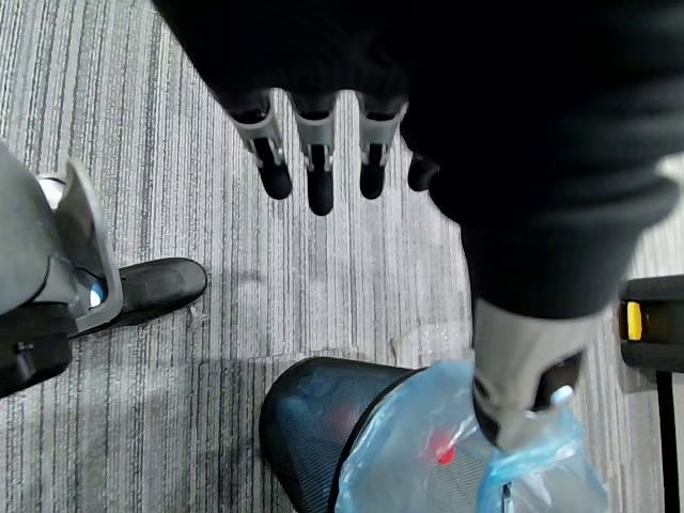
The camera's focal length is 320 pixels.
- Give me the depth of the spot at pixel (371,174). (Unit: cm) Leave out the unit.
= 17.1
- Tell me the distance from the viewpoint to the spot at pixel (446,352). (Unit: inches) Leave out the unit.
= 25.9
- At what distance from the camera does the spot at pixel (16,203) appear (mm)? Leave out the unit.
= 145
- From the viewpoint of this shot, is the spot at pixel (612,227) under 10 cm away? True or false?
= true
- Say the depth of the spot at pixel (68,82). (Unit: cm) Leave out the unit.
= 39.6
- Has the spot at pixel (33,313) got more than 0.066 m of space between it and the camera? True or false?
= true
